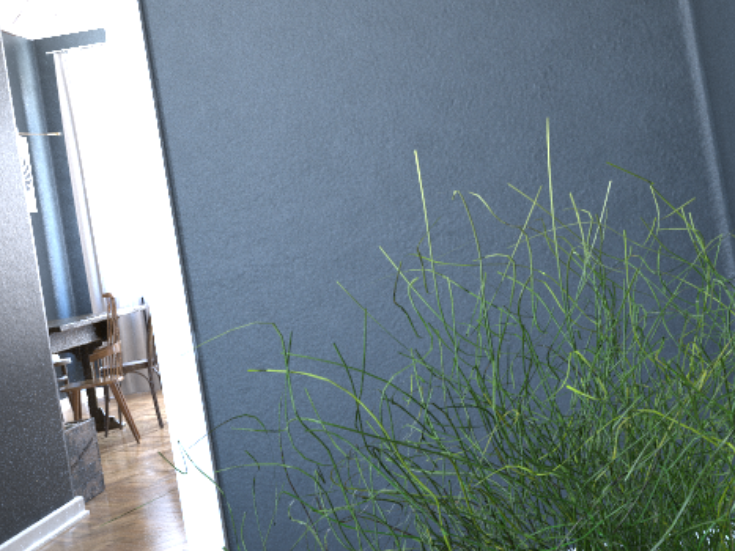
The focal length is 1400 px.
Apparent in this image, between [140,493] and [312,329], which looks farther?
[140,493]

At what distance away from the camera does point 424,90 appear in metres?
3.46

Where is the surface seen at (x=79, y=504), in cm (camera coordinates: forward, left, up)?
(579, 115, -91)

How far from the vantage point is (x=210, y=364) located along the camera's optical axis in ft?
11.7

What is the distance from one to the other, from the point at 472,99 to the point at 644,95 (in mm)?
426

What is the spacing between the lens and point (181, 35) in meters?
3.53

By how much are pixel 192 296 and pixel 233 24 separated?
2.27ft

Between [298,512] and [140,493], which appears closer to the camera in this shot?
[298,512]

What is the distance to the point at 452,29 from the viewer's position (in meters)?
3.45

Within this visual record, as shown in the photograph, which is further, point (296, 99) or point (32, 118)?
point (32, 118)

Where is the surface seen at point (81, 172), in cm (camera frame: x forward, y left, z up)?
(1131, 227, 83)

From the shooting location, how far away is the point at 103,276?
1136 cm

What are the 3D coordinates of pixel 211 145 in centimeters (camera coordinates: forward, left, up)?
(354, 39, 33)

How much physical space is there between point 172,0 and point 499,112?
0.87 meters

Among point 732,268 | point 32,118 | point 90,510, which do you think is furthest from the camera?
point 32,118

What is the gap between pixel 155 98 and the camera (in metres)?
3.54

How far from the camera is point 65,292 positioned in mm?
11391

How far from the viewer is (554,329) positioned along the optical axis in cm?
345

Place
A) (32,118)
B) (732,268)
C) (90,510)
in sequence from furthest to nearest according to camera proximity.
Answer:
(32,118) > (90,510) > (732,268)

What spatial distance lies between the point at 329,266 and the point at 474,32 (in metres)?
0.69

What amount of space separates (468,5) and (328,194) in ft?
1.93

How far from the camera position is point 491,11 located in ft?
11.3

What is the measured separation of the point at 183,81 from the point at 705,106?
51.6 inches
